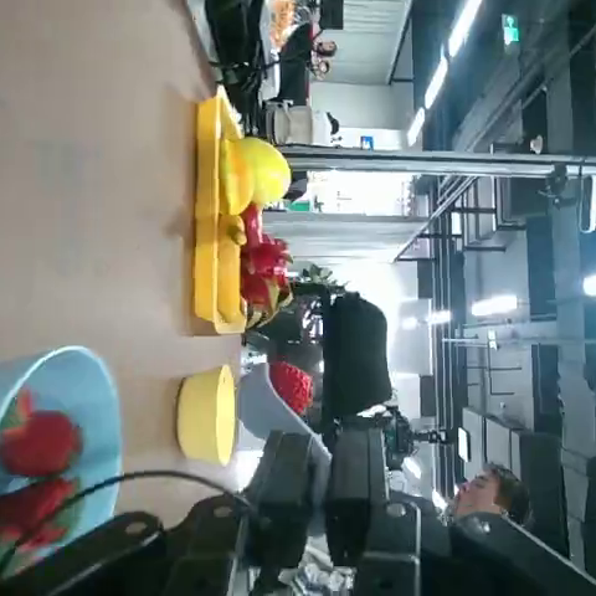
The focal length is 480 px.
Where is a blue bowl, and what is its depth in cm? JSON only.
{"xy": [70, 381], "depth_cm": 24.3}
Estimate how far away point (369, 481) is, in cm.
11.8
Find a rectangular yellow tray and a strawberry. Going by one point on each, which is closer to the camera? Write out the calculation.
Rectangular yellow tray: pixel (216, 266), depth ≈ 66.8 cm
Strawberry: pixel (39, 450), depth ≈ 22.6 cm
Comparison: 22.6 < 66.8
Answer: strawberry
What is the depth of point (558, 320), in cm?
469.1
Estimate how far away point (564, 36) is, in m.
4.17
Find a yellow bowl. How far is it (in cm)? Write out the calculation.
Location: (207, 396)
Edge pixels: (207, 373), (207, 460)
Size in pixels = 460 - 373 = 87 px
Real size ≈ 9.7 cm
Depth = focal length * real size / size in pixels = 480 * 9.7 / 87 = 53.5 cm
